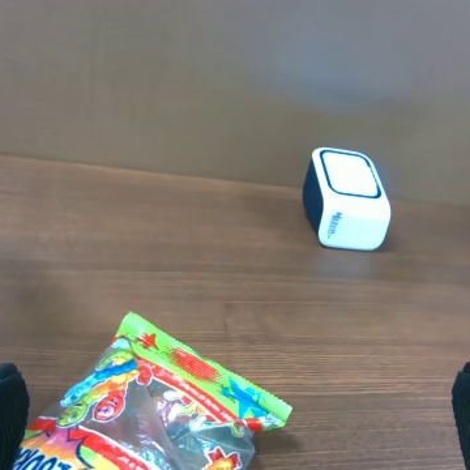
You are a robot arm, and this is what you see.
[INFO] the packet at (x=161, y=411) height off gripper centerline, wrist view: down by 14.1 centimeters
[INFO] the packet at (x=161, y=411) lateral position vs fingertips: left by 5.1 centimeters
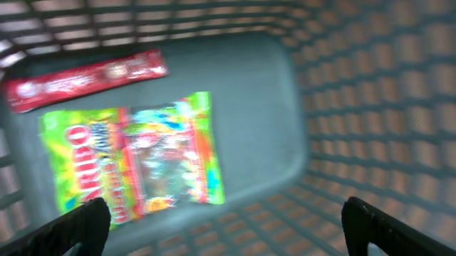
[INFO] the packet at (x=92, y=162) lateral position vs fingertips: left by 14.3 centimeters
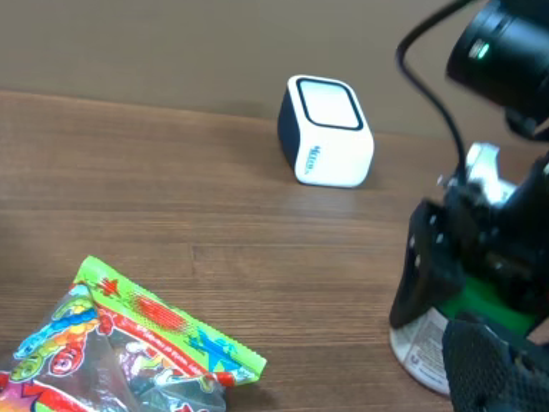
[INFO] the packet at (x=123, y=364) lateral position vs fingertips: left by 5.2 centimeters
